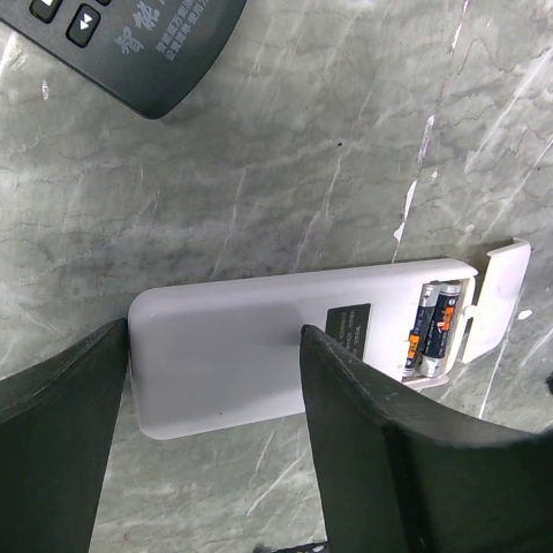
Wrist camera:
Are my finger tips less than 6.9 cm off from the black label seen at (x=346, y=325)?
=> yes
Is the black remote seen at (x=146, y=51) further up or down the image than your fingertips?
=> up
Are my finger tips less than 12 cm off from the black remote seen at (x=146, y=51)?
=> yes
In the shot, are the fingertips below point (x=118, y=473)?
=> no
